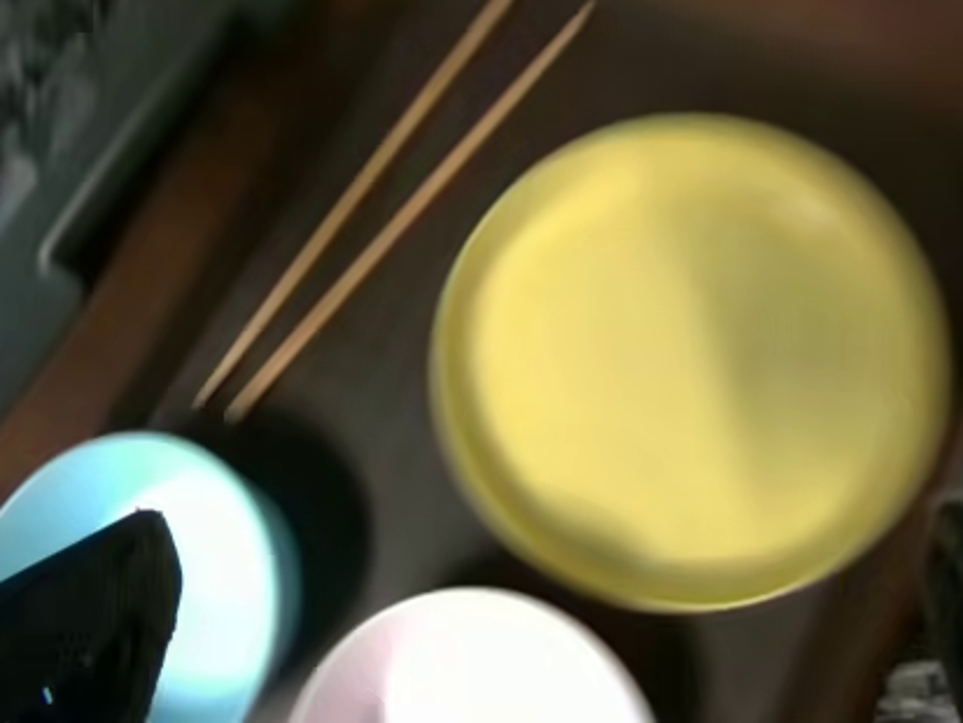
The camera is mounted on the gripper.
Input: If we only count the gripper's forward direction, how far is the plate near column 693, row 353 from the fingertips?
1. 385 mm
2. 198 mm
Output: 2.
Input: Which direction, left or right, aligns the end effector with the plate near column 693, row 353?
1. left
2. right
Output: 2.
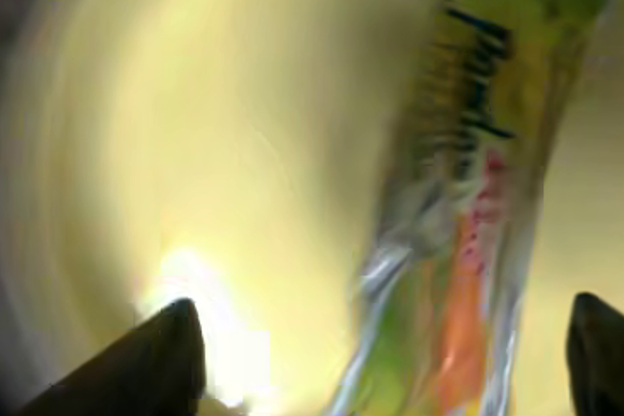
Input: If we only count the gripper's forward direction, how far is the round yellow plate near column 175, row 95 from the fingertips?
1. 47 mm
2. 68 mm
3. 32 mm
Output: 2.
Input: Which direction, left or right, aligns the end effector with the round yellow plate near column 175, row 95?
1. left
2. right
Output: 1.
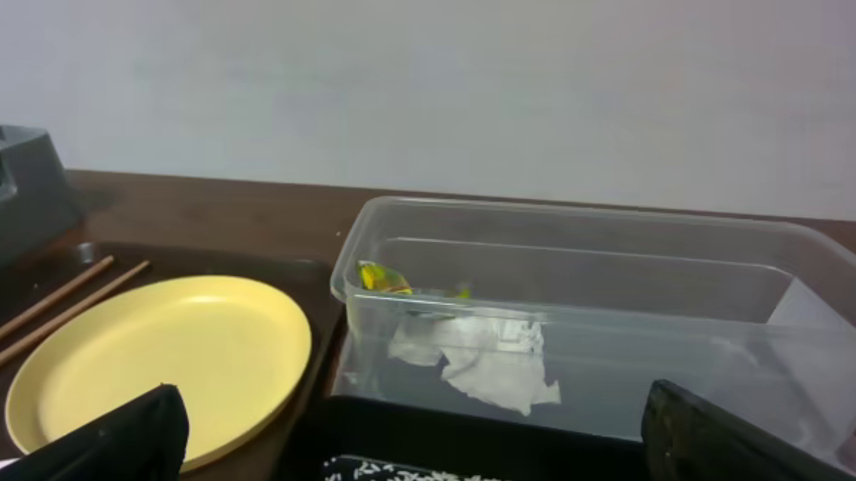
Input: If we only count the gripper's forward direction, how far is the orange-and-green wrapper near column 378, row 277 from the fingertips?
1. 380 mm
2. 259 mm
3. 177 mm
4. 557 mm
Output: 3.
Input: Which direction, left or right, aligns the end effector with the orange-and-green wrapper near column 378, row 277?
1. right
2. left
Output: 2.
